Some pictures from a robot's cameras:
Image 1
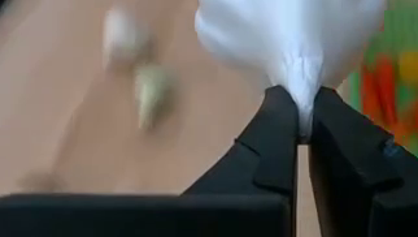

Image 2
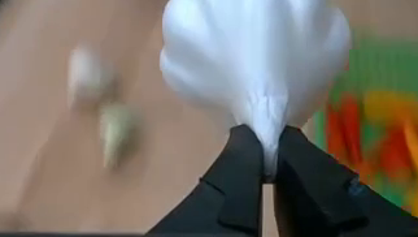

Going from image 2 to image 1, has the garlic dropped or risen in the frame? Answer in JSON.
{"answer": "risen"}
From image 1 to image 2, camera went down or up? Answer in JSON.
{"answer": "up"}
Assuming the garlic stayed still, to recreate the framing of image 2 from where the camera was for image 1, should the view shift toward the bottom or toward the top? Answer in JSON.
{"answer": "toward the top"}
